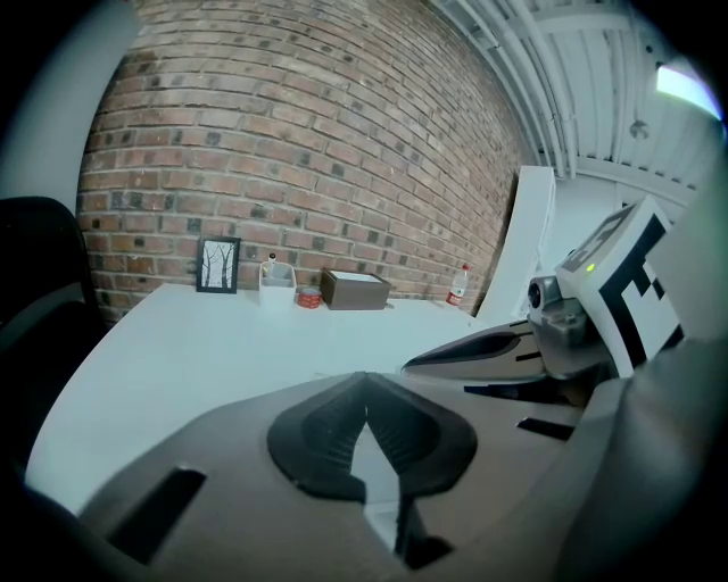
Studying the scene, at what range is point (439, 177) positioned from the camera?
2.101ft

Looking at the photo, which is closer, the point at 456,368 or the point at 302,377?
the point at 456,368

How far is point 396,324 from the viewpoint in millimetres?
506

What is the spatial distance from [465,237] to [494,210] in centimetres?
40.0

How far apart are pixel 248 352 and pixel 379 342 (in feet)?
0.902

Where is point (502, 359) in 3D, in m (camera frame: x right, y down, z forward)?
(0.078, 0.040, 0.078)

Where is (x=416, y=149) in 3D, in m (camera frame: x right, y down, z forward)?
(0.205, -0.540, 0.540)

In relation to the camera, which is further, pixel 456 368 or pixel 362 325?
pixel 362 325

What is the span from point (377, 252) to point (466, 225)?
61.4 centimetres

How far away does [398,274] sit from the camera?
730 millimetres

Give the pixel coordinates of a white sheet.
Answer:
(377, 455)

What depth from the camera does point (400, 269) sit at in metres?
0.726

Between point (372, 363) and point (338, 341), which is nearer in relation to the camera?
point (372, 363)

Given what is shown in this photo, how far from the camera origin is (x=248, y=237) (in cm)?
41.2

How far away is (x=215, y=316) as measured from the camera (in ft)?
0.988

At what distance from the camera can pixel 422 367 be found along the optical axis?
115 mm

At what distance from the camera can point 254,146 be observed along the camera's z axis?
1.063 ft

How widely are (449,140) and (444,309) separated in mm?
800
